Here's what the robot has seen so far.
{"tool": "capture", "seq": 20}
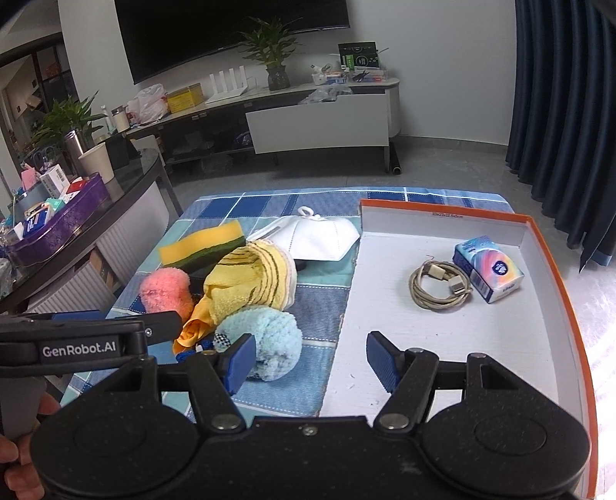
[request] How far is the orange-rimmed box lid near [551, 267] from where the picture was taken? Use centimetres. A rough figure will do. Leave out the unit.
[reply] 23
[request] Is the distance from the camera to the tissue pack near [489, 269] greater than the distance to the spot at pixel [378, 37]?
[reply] no
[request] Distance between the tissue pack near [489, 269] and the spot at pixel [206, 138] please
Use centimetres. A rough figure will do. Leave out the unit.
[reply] 155
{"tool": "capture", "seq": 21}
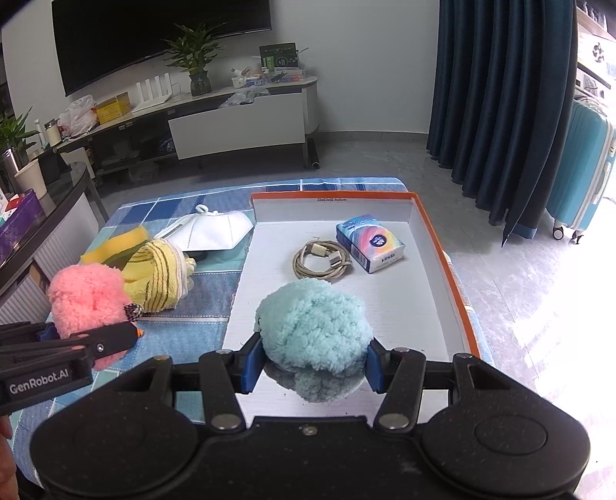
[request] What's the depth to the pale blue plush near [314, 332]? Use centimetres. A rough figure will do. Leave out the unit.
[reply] 11
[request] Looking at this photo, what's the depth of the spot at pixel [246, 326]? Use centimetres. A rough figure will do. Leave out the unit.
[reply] 29
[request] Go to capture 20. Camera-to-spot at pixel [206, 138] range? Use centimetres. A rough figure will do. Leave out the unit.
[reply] 140
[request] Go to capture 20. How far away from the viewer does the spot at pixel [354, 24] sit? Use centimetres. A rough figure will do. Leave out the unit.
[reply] 105
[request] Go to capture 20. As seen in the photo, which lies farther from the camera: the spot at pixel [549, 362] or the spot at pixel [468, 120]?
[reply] spot at pixel [468, 120]
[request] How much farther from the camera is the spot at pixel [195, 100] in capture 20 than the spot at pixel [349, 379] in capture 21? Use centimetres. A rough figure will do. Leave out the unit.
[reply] 124
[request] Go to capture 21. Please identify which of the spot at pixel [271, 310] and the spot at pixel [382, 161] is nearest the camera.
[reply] spot at pixel [271, 310]
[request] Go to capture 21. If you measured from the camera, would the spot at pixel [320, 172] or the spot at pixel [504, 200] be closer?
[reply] spot at pixel [504, 200]
